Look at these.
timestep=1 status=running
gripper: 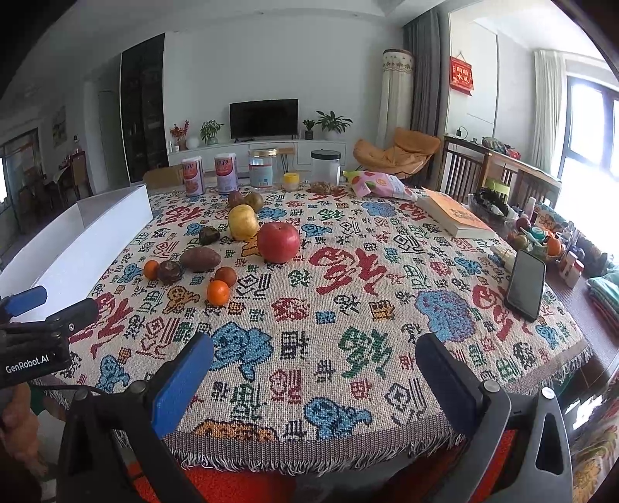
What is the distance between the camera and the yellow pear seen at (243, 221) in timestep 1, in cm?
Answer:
40.6 centimetres
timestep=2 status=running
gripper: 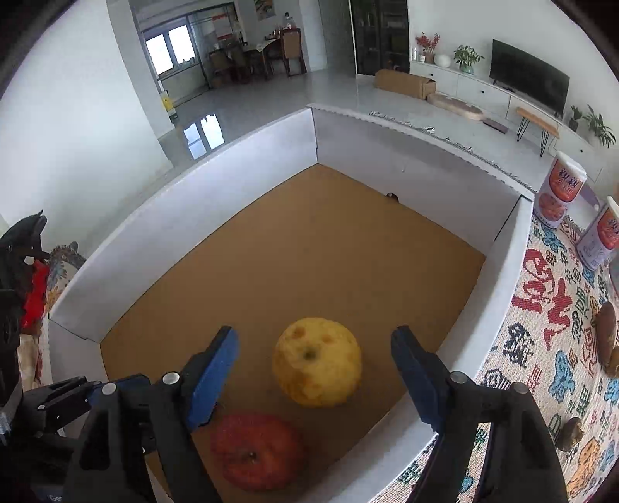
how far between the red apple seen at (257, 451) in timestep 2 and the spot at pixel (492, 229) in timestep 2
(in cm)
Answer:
29.1 centimetres
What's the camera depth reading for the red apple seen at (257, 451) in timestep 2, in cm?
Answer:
10.9 centimetres
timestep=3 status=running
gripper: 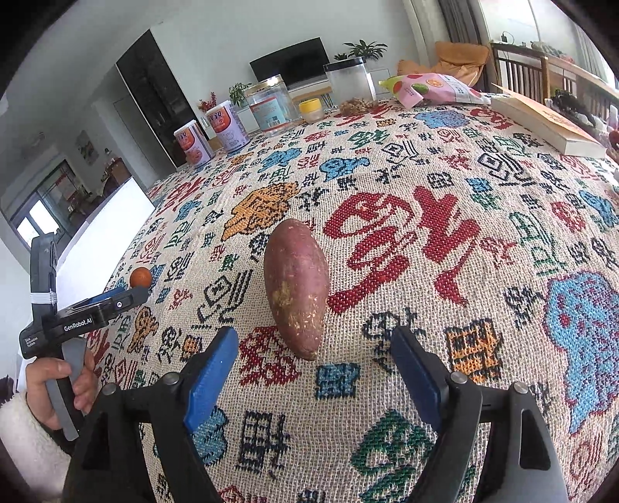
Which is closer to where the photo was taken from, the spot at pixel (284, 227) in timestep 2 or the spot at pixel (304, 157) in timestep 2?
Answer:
The spot at pixel (284, 227) in timestep 2
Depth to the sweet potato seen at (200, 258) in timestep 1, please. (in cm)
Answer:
33.9 centimetres
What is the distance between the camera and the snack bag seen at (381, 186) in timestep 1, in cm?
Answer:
62.9 centimetres
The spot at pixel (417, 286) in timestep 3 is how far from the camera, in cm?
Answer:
13.5 centimetres
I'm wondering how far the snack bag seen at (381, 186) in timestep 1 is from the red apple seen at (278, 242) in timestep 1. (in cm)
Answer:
41.4 centimetres
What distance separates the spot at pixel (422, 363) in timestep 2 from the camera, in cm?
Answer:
7.9 centimetres
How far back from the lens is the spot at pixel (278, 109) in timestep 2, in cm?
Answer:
201.7 centimetres
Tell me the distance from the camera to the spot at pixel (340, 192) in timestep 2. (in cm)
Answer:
30.5 centimetres
